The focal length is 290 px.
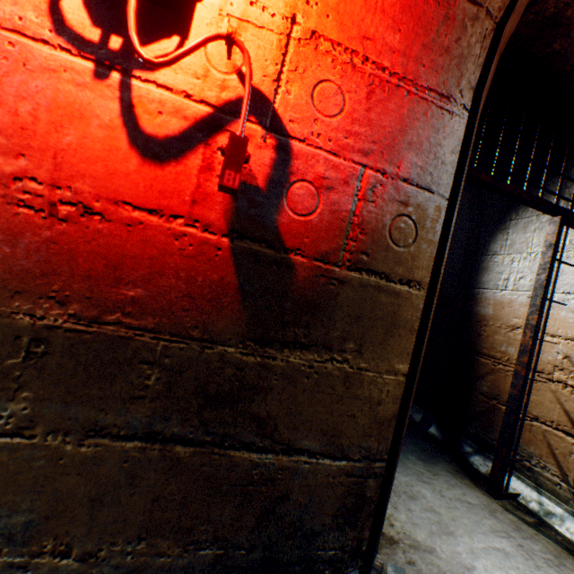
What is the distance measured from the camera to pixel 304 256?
0.91 meters

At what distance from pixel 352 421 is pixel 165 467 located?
23.8 inches

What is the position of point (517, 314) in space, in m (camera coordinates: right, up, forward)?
(2.01, -0.24, 2.49)

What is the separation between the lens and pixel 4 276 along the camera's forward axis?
720mm

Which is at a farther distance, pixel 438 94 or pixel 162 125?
pixel 438 94

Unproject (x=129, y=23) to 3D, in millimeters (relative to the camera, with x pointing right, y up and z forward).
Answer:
(-378, 632, 689)

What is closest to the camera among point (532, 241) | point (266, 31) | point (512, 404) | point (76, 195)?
point (76, 195)

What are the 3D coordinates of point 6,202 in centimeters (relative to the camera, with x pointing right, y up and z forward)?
(-70, 21, 71)

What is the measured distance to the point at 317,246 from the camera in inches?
36.3

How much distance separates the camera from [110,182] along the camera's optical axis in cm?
77

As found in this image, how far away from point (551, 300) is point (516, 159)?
106cm

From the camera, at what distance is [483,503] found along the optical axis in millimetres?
2014

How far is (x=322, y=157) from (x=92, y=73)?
0.65 m

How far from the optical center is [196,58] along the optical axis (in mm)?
804

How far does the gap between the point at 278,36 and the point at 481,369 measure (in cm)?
302

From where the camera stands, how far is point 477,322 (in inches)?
112

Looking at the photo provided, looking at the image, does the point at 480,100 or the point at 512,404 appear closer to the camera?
the point at 480,100

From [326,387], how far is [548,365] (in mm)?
2253

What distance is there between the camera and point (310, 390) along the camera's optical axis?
3.10 feet

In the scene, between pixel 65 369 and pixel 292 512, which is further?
pixel 292 512

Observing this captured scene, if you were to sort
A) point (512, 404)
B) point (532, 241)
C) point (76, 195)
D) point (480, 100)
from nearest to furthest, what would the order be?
1. point (76, 195)
2. point (480, 100)
3. point (512, 404)
4. point (532, 241)

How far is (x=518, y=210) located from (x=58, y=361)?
3.47 m

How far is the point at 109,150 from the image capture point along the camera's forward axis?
763mm
